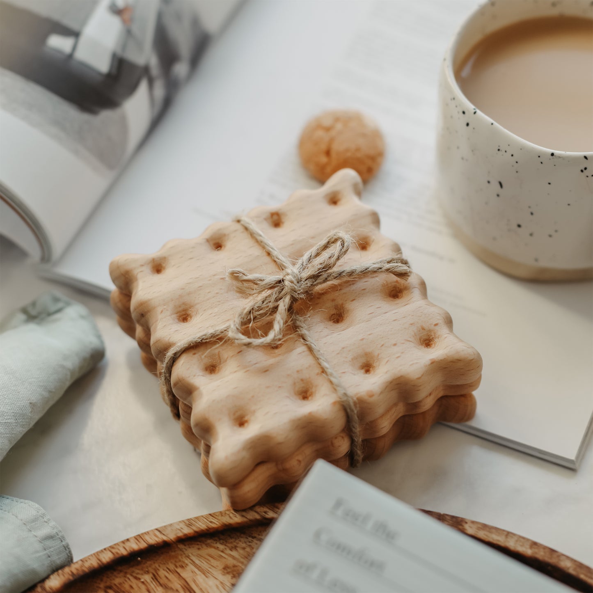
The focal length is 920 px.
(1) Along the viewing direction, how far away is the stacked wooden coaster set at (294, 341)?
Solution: 321 millimetres, roughly.
